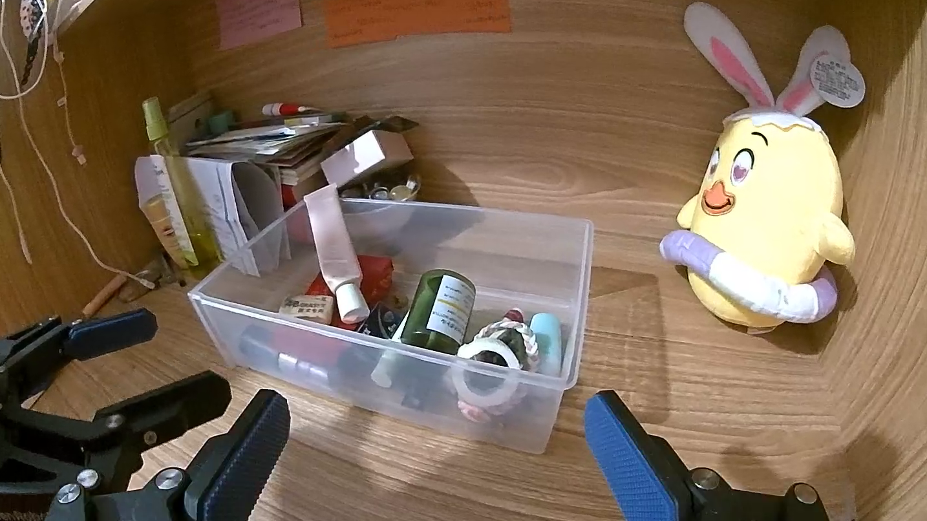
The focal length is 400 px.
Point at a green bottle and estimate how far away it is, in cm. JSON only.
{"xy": [443, 302], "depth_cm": 25.8}
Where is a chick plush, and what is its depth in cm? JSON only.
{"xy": [763, 226], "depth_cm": 19.9}
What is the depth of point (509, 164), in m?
0.400
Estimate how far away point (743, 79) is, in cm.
22.5
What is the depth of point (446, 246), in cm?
33.7
